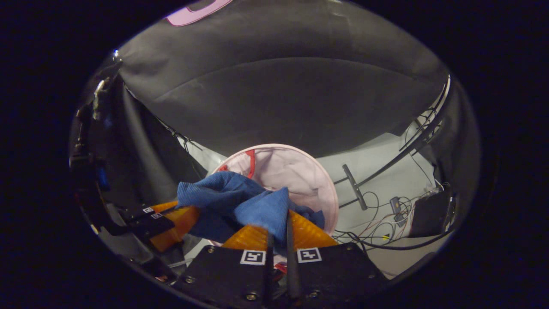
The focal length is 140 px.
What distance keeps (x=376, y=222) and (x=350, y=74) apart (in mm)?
824

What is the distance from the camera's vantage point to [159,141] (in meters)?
0.461

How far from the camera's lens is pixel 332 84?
1.166ft

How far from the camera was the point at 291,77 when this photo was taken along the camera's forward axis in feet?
1.144

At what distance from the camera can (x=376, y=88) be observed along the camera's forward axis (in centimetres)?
32.4

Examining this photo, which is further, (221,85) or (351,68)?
(221,85)

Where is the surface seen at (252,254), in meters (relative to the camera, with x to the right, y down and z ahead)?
(-0.015, 0.069, 0.065)

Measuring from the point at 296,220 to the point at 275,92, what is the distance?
416mm

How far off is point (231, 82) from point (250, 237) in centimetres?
45.0

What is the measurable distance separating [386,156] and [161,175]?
4.698 ft

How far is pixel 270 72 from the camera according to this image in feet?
1.096

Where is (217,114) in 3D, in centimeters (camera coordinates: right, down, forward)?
(-22.4, -18.7, 46.7)

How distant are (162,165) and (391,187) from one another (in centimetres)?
132.5

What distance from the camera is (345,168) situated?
74.2cm

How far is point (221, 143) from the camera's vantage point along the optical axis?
618 millimetres

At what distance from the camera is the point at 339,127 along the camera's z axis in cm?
53.5

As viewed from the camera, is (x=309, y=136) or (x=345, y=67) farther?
(x=309, y=136)

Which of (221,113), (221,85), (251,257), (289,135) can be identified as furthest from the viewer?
(289,135)

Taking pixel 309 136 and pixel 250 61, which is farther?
pixel 309 136

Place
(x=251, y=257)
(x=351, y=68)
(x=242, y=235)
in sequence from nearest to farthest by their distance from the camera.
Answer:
(x=251, y=257) < (x=242, y=235) < (x=351, y=68)

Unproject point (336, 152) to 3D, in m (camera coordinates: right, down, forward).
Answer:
(0.331, -0.036, 0.706)

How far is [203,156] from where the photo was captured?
0.909m

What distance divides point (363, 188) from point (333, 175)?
208mm
